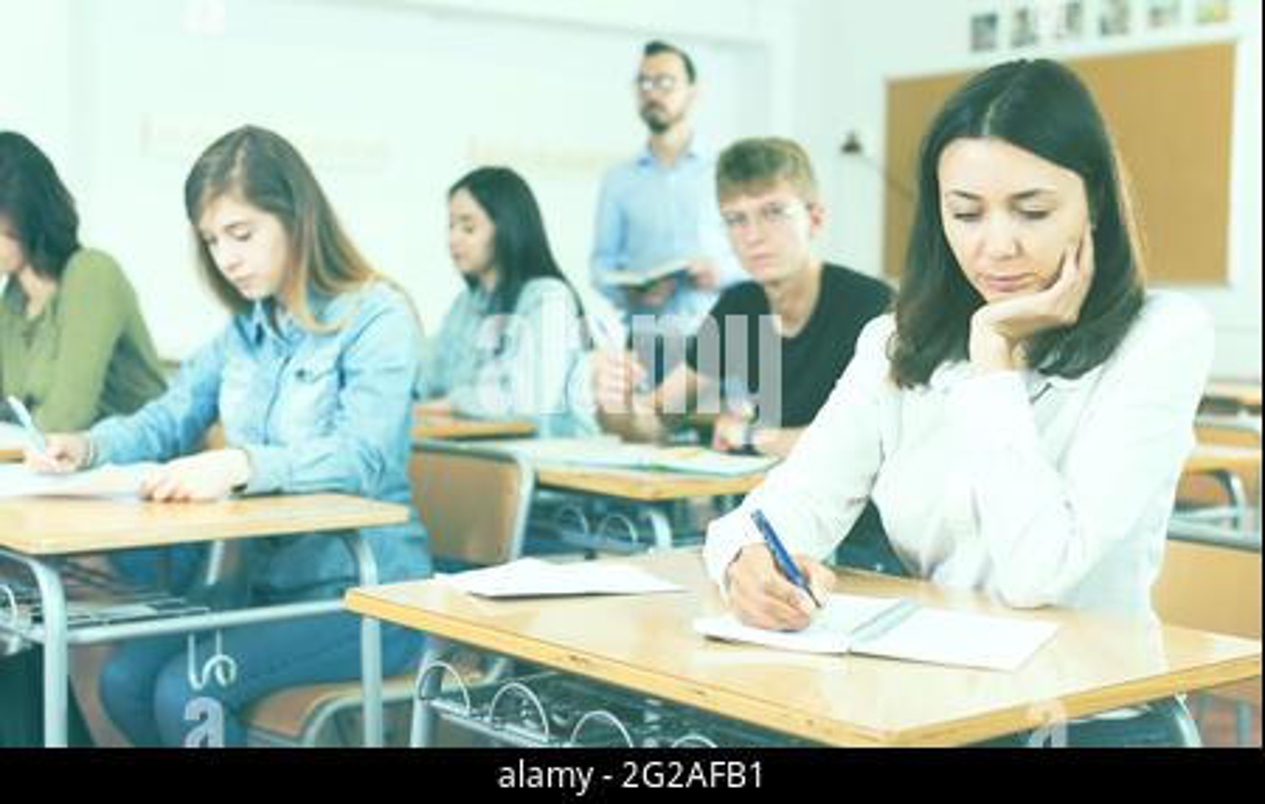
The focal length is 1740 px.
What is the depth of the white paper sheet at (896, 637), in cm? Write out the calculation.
Endpoints: (705, 617), (1040, 648)
Real span: about 26.9 cm
Span in pixels = sqrt((1040 - 705)^2 + (648 - 617)^2) = 336 px
Depth = focal length * real span / span in pixels = 1740 * 26.9 / 336 = 139.3 cm
